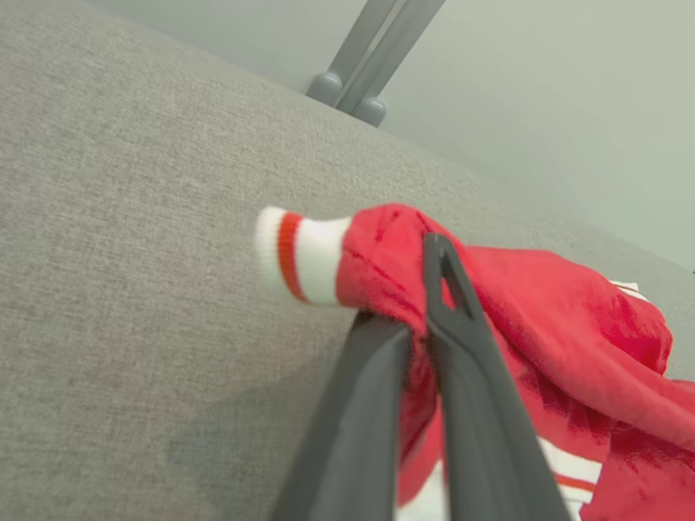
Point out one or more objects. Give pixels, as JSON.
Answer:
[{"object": "striped cuff", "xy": [299, 257]}]

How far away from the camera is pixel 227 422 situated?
17.4 centimetres

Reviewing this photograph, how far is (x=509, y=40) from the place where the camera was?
57.8cm

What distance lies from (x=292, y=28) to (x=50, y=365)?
1.709 ft

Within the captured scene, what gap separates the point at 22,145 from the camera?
19.8cm

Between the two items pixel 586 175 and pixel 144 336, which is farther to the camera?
pixel 586 175

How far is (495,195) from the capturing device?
0.386m

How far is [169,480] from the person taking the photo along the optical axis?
15.7 cm

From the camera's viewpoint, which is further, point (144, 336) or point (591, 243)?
point (591, 243)

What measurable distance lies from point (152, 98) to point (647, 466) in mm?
320

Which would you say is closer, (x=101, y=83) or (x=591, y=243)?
(x=101, y=83)

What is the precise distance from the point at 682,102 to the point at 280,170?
27.96 inches

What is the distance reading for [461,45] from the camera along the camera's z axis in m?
0.584

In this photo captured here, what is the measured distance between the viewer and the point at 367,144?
335 mm

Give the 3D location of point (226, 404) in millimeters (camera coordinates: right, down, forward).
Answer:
(-42, 51, 177)

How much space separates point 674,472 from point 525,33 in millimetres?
533

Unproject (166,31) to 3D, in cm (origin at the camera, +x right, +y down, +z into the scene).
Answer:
(-21.6, -27.6, 57.1)

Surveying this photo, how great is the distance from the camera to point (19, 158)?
0.637 ft
